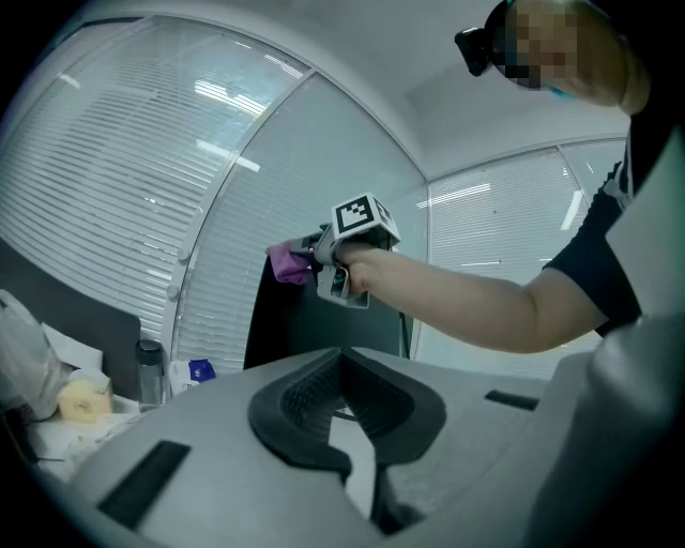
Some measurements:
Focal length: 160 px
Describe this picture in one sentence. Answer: A person in a dark short-sleeved top reaches out with a hand-held gripper holding a purple cloth against a dark panel, in a room with glass walls and blinds.
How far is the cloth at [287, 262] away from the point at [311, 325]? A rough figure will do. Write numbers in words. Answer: Six inches.
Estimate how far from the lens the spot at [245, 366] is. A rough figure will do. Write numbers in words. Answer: Ten inches.
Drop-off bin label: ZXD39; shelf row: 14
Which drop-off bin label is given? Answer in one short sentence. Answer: The drop-off bin label is ZXD39.
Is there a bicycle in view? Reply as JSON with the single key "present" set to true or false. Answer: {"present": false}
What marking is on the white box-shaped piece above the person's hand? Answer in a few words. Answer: A black-and-white square marker
